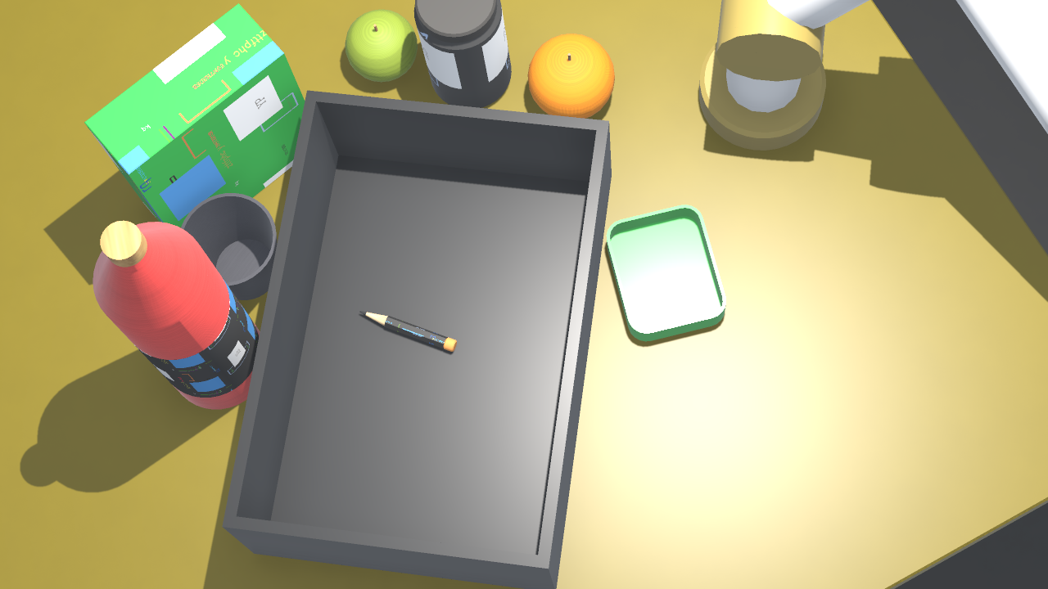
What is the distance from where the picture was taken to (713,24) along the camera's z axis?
1630 mm

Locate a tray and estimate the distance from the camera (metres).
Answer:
[666,272], 1.552 metres

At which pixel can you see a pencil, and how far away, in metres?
(413, 331), 1.539 metres

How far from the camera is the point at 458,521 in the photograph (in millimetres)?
1494

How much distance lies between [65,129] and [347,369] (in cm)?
36.2

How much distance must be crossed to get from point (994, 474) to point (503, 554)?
16.97 inches

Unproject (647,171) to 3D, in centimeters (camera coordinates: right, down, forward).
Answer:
(11.1, -11.1, 158.7)

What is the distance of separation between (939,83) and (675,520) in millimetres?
1317

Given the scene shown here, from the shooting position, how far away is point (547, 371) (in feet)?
5.022

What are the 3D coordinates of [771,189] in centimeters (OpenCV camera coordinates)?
(22.2, -9.4, 157.4)

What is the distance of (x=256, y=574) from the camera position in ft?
4.900

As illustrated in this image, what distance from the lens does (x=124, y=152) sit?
1.423 metres

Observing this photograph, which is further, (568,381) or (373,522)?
(373,522)

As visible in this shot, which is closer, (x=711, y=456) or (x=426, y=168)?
(x=711, y=456)

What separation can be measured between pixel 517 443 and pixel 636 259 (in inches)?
7.75

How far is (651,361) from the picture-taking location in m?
1.531

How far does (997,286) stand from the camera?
1532mm

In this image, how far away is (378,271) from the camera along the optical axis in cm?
157.0

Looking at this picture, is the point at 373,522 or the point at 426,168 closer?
the point at 373,522
